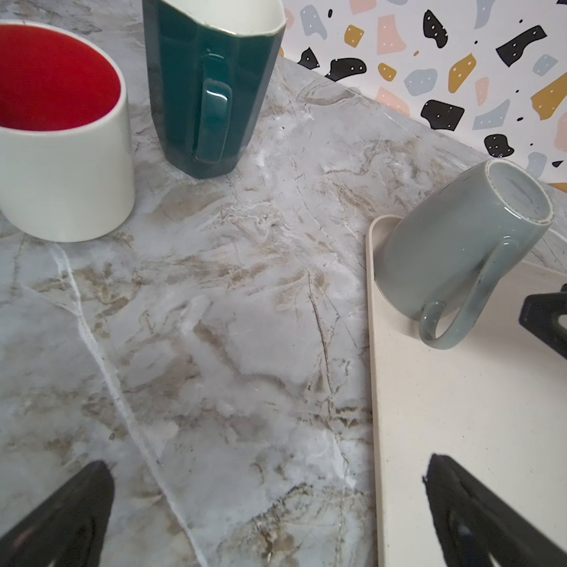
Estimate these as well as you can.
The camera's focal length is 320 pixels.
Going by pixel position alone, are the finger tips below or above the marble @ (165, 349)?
below

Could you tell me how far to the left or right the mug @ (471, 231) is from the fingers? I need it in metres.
right 0.12 metres

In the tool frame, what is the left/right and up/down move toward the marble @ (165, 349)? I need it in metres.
left 0.07 metres and down 0.03 metres

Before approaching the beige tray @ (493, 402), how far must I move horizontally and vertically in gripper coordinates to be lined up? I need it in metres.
right 0.17 metres and down 0.09 metres

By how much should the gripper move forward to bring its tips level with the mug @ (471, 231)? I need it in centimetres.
13 centimetres

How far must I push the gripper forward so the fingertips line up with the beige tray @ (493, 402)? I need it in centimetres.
12 centimetres

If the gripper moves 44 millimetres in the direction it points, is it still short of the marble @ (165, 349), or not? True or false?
true

